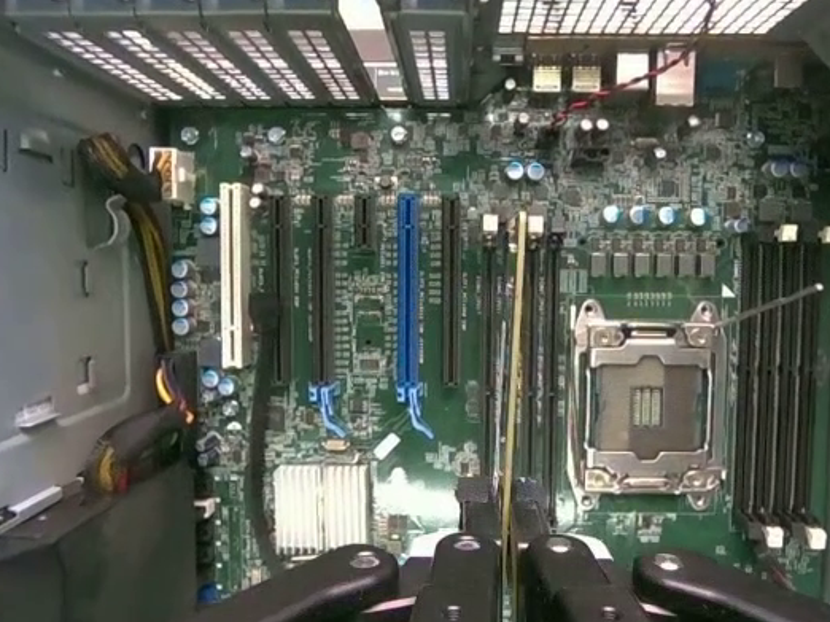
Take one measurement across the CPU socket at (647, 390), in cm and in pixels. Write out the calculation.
Real size ~ 8.4 cm
Edge pixels: (646, 493), (649, 321)
Size in the image = sqrt((649 - 646)**2 + (493 - 321)**2) = 172 px
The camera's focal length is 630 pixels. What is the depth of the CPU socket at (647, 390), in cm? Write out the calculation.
Depth = focal length * real size / size in the image = 630 * 8.4 / 172 = 30.8 cm
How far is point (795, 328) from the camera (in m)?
0.304
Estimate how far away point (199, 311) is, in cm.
30.6
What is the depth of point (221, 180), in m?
0.303
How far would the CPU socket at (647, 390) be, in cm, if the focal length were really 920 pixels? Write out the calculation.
Depth = focal length * real size / size in the image = 920 * 8.4 / 172 = 44.9 cm
